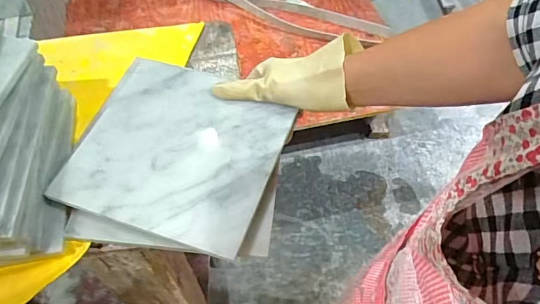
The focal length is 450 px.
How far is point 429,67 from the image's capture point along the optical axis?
36.6 cm

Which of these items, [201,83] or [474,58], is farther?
[201,83]

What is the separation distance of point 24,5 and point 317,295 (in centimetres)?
106.4

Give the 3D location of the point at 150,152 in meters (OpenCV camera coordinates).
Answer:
(-0.124, 0.000, 0.463)

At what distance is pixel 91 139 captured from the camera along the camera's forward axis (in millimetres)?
466

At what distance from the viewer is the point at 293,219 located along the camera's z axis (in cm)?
129.9

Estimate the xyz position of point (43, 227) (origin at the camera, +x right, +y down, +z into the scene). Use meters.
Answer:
(-0.222, 0.074, 0.439)

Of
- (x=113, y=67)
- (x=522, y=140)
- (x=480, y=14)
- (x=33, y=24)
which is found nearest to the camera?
(x=522, y=140)

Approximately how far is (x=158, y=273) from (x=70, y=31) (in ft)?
3.75

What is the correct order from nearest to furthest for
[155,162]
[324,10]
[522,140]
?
[522,140], [155,162], [324,10]

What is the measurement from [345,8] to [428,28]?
1.20 metres

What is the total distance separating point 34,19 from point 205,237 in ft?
3.53

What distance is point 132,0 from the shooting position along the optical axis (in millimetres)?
1520

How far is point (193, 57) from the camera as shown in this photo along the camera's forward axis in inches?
22.90

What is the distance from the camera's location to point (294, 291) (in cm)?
118.8

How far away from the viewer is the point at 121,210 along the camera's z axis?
42.5 cm

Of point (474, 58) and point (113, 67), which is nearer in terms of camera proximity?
point (474, 58)

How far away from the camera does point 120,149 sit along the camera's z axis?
0.46 m

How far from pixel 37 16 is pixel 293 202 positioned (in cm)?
88.0

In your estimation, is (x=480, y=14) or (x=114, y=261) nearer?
(x=480, y=14)

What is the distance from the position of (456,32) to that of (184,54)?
362mm

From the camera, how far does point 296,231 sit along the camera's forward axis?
50.44 inches

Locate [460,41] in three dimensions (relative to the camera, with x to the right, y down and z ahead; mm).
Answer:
(143, -83, 337)
